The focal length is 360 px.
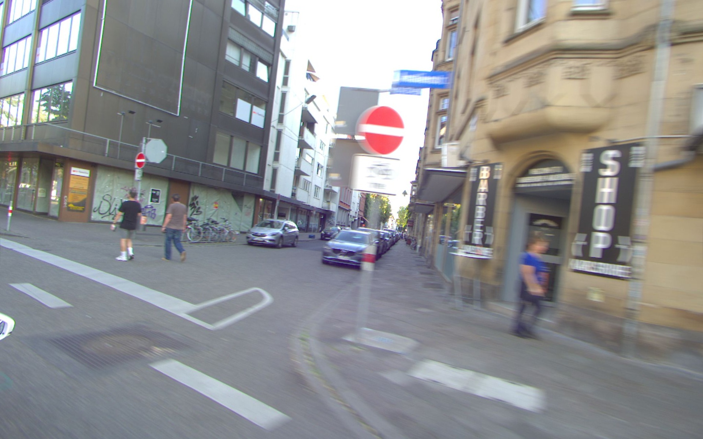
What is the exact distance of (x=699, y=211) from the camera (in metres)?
4.94

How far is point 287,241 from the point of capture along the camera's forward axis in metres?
19.7

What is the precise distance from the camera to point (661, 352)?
5.02m

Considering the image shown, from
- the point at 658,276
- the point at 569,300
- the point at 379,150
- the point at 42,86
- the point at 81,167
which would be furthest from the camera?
the point at 42,86

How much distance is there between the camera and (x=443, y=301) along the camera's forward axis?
8.12 m

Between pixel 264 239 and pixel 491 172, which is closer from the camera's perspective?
pixel 491 172

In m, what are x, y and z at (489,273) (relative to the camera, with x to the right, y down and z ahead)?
(2.91, 0.91, 7.72)

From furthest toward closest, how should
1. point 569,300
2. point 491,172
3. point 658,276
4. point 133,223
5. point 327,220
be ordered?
point 327,220, point 133,223, point 491,172, point 569,300, point 658,276

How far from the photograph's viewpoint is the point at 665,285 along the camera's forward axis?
5104 millimetres

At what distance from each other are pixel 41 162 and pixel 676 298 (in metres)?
24.1

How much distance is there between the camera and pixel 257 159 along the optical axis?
25560 millimetres

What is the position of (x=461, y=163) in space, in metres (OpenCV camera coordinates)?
(2.78, -1.62, 9.28)

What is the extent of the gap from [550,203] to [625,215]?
2454 mm

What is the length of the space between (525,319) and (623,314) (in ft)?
4.40

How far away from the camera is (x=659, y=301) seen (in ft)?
16.8

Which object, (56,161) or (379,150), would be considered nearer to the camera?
(379,150)

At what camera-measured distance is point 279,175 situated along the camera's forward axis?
30.3m

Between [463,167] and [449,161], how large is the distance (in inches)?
15.7

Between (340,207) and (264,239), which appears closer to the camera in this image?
(264,239)

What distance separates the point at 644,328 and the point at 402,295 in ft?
15.1

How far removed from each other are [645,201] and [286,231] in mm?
16197

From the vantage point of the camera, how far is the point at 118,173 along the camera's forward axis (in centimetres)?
1782

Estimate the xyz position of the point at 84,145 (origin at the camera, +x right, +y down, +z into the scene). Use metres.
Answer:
(-12.19, -3.65, 16.36)
